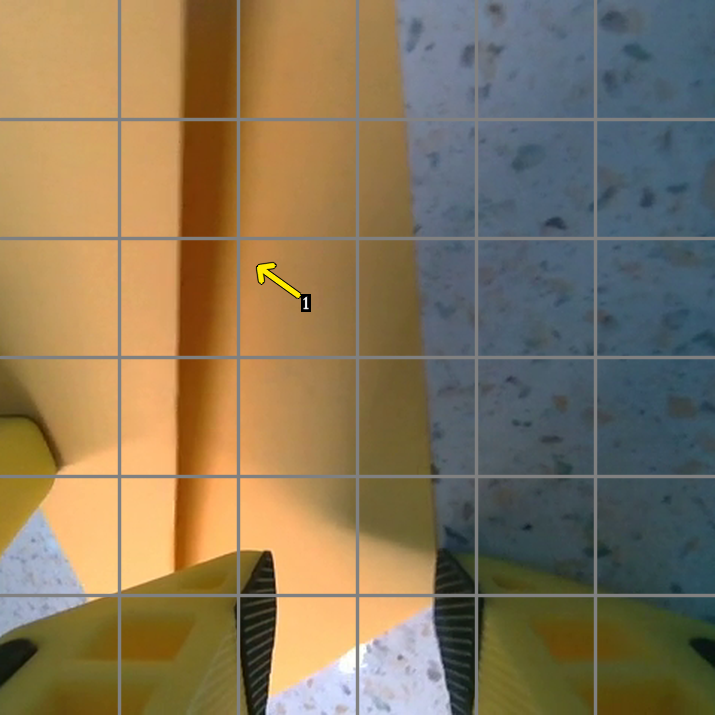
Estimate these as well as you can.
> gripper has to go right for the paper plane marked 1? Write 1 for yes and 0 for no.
0
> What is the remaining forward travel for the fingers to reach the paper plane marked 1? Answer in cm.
2.3 centimeters
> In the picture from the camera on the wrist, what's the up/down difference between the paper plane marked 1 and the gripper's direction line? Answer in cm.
4.5 centimeters up
